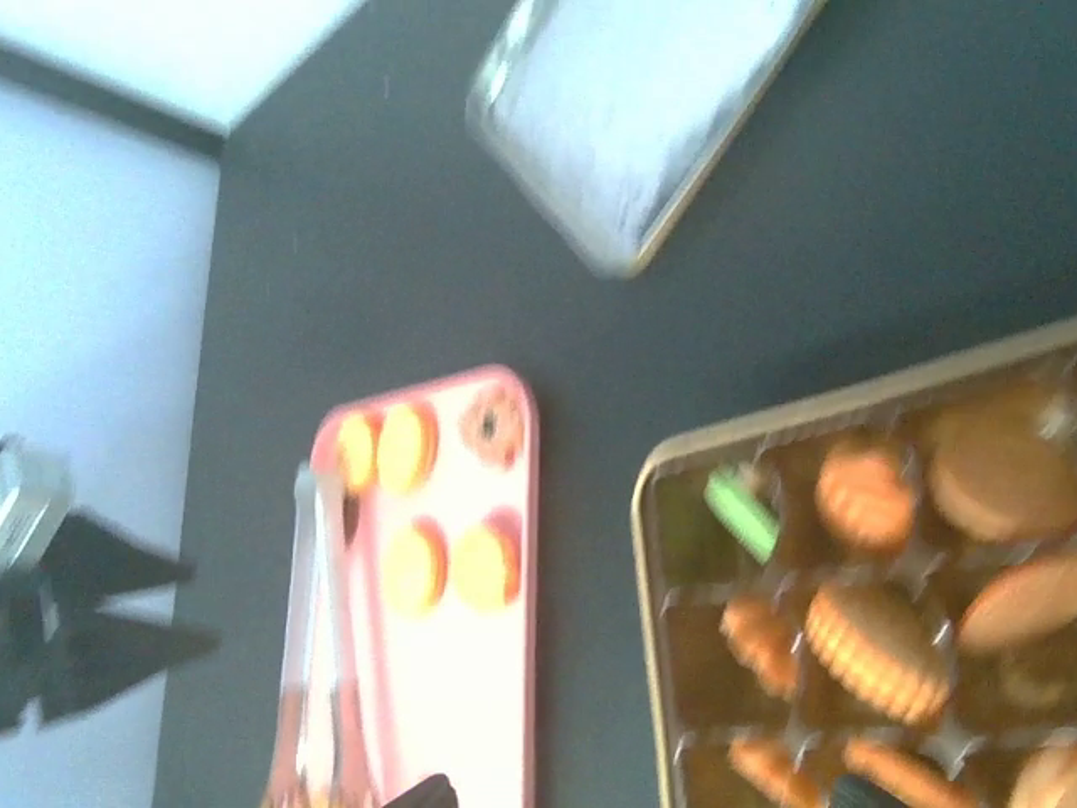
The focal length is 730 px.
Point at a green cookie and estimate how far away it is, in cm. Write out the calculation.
Pixel: (742, 510)
Endpoints: (712, 473), (772, 552)
Apparent span = √((772 - 712)² + (552 - 473)²) = 99 px
True span ≈ 3.3 cm
Depth = focal length · true span / apparent span = 730 · 3.3 / 99 = 24.3 cm
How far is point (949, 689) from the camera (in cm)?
18.3
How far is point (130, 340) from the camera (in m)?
0.723
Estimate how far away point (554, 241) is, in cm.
38.0
